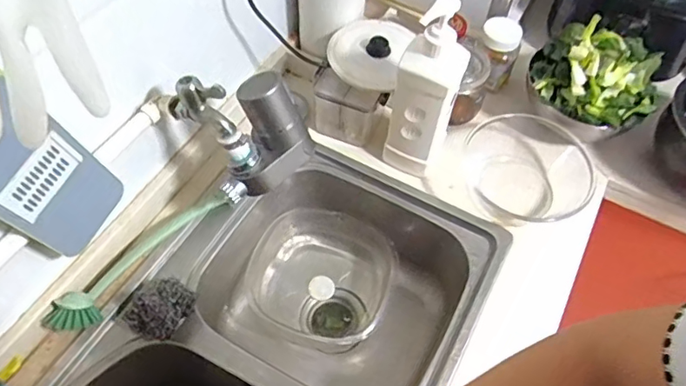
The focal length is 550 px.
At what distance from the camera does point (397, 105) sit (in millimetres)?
762

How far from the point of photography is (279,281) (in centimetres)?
89.2

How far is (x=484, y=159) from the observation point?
85.7 centimetres

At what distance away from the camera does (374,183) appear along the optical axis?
84.4 cm

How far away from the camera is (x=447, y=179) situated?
845 mm

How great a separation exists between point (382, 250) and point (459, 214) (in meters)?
0.166

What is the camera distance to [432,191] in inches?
33.54

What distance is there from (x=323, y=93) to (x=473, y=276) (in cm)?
34.9

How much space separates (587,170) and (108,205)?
66.6 cm

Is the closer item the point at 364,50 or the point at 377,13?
the point at 364,50

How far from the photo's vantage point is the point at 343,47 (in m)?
0.848

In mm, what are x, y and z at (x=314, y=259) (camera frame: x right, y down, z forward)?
(-48, 114, 929)

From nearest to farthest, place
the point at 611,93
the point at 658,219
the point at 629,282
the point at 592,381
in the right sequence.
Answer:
the point at 592,381 < the point at 611,93 < the point at 658,219 < the point at 629,282

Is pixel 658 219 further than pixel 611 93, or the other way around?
pixel 658 219

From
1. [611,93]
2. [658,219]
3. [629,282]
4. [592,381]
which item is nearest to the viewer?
[592,381]

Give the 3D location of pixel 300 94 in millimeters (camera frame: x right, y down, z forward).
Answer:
(-71, -166, 934)

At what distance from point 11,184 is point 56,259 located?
0.533 feet

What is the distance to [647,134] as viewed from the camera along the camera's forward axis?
2.947 ft

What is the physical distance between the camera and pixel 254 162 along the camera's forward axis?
2.250ft

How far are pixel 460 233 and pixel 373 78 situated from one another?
0.264 metres

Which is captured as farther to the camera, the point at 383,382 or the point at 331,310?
the point at 331,310

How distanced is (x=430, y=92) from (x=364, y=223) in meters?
0.274

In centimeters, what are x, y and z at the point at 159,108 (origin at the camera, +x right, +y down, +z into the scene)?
(-22.4, -10.3, 68.2)
